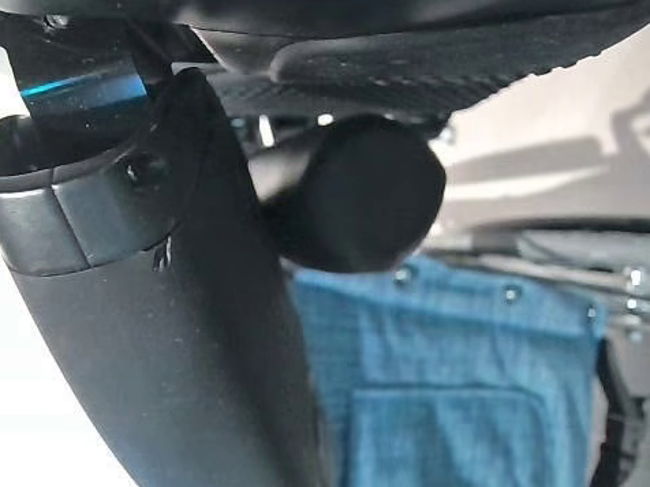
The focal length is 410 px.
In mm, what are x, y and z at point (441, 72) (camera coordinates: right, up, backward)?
(19, 28, -69)

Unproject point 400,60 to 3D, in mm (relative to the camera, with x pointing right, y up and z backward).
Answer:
(11, 28, -64)

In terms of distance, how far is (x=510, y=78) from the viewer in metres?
0.072

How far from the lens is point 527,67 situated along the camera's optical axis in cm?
6.8

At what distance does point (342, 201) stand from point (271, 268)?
1.8 centimetres

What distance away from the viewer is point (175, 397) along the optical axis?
0.213ft

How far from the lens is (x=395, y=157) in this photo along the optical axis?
0.076 metres

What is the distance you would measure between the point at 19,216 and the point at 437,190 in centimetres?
6.9

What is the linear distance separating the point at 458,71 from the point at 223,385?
0.063m

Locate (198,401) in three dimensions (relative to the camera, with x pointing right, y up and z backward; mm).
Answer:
(-21, -26, -66)

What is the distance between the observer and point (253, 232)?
0.229 feet

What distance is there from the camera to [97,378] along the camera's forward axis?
0.064 metres

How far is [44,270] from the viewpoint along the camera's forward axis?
55mm

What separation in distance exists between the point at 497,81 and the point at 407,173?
22 millimetres

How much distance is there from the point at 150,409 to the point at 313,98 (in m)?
0.069

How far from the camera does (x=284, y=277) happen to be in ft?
0.265

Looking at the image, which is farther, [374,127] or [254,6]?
[374,127]

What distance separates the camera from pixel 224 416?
6.9 cm

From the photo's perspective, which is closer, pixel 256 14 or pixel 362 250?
pixel 256 14

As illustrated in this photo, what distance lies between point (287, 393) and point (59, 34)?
0.221 ft
